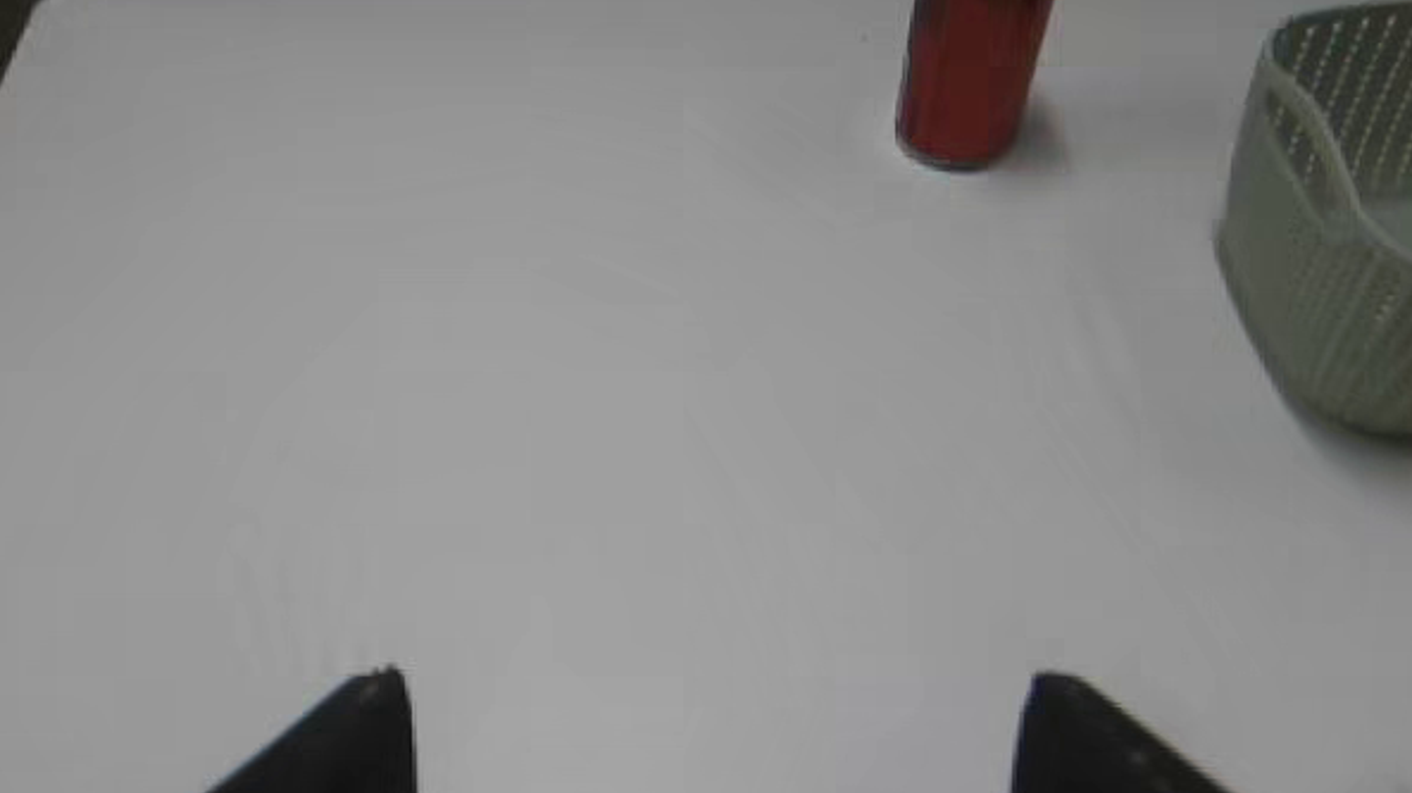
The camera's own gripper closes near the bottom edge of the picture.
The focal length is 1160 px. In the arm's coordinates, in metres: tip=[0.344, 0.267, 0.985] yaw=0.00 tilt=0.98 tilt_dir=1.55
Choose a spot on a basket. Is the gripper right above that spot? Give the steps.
Basket: pixel (1332, 236)
Spot straight below the gripper: below the picture
Error right in the picture ≈ 0.213 m
Error up in the picture ≈ 0.243 m
Picture right, in the arm's axes = (cos(yaw), sin(yaw)) = (cos(0.00), sin(0.00)) = (1.000, 0.000)
Picture up, in the arm's axes = (-sin(yaw), cos(yaw)) = (0.000, 1.000)
Move = error right * picture right + error up * picture up = 0.213 * (1.000, 0.000) + 0.243 * (0.000, 1.000) = (0.213, 0.243) m
New position = tip + move = (0.344, 0.267) + (0.213, 0.243) = (0.557, 0.510) m
Distance to move = sqrt(0.213^2 + 0.243^2) = 0.323 m
Lined up (within 0.02 m)? 0.323 >= 0.02, so no
